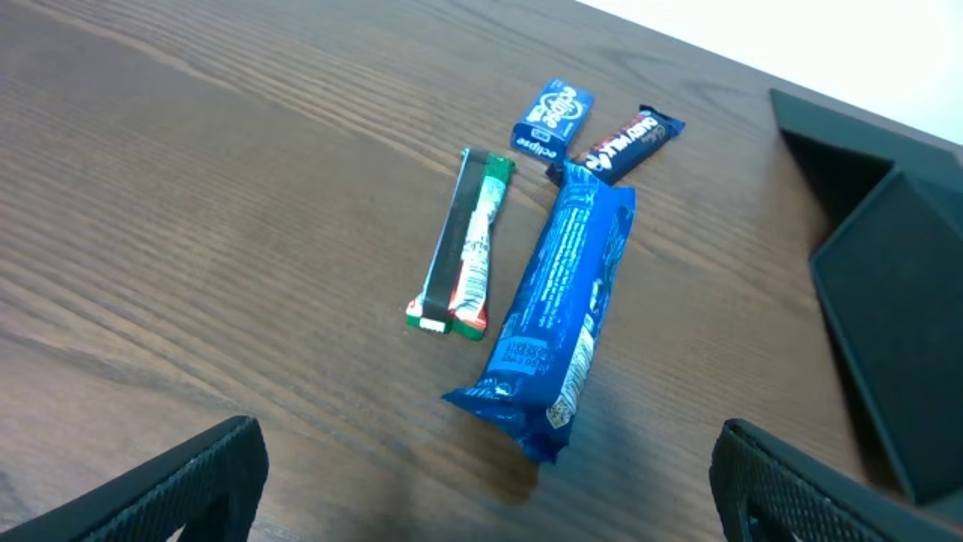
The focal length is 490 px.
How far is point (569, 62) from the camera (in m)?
0.448
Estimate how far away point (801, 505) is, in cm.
6.9
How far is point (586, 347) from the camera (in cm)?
21.1
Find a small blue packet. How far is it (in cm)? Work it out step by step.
Location: (546, 127)
Endpoints: (530, 109), (576, 132)
Size in the image = sqrt((576 - 530)^2 + (132 - 109)^2) = 51 px
True size ≈ 3.6 cm
Distance from the camera = focal length * true size / size in the image = 490 * 3.6 / 51 = 34.6 cm
